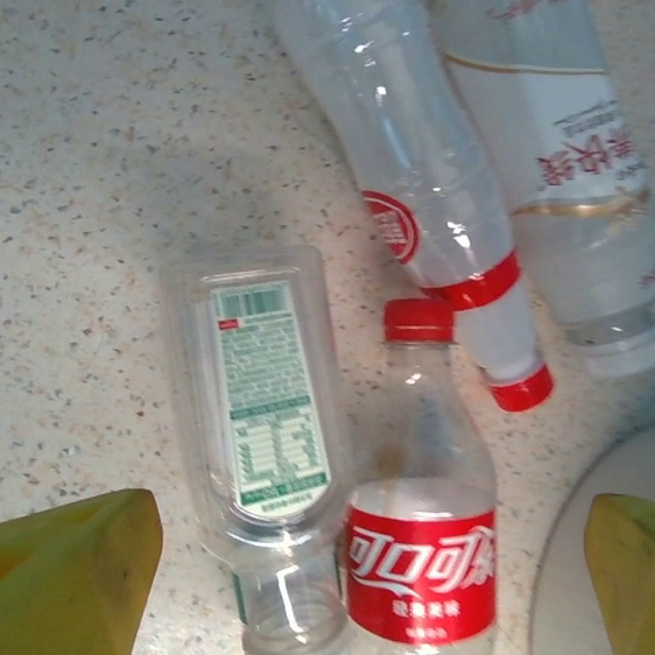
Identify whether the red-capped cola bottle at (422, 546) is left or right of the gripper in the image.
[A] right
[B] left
A
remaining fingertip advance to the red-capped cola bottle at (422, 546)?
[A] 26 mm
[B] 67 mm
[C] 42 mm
B
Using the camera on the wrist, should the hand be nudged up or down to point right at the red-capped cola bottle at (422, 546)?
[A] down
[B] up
A
